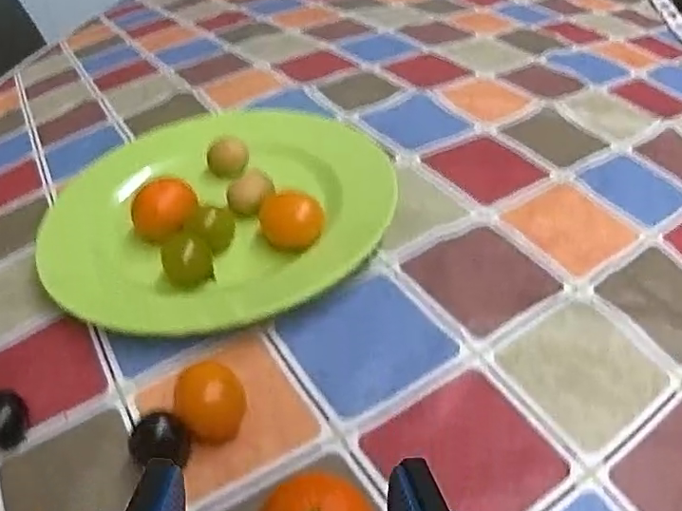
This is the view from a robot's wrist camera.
Question: Does the green plate located at (100, 272) or the small orange located at (206, 391) sit farther from the camera?
A: the green plate
B: the small orange
Answer: A

Question: Looking at the picture, what's the actual width of the small orange located at (206, 391)?
A: 0.03 m
B: 0.06 m
C: 0.01 m
Answer: A

Question: how far the small orange located at (206, 391) from the green plate located at (100, 272)
A: 0.07 m
B: 0.23 m
C: 0.44 m
D: 0.13 m
Answer: D

